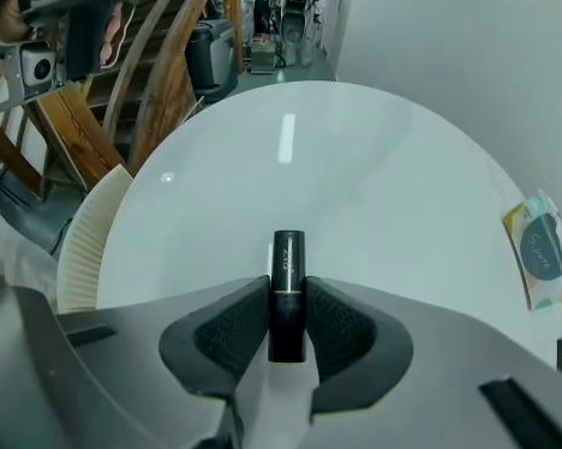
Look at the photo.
Looking at this photo, what's the depth of point column 241, row 95? Report lengths in inches. Reply in plain English. Measured from the camera, point column 241, row 95 is 9in away.
Compute the depth of the white table at column 387, row 165 in camera coordinates. Report lengths in inches. Reply in plain English. Seen from the camera, the white table at column 387, row 165 lies at a depth of 7in.
Is point column 288, row 317 more in the foreground than point column 239, row 91? Yes.
Estimate how far from the lens the black lipstick at column 286, row 255 is. Report lengths in inches. Reply in plain English. From the viewpoint of this photo, the black lipstick at column 286, row 255 is 5in away.
